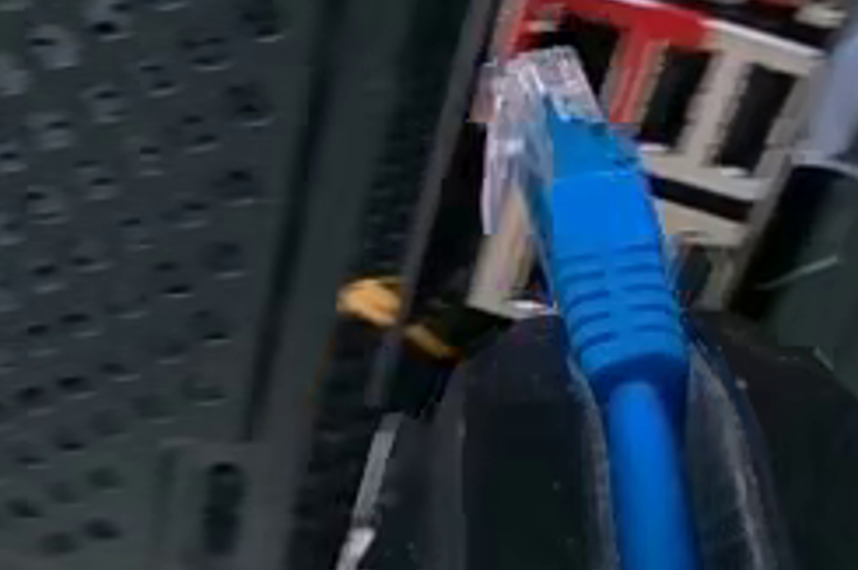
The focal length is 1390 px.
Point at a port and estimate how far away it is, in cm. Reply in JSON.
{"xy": [765, 92], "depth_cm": 13.8}
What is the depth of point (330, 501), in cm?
18.4
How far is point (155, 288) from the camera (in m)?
0.16
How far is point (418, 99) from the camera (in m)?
0.14
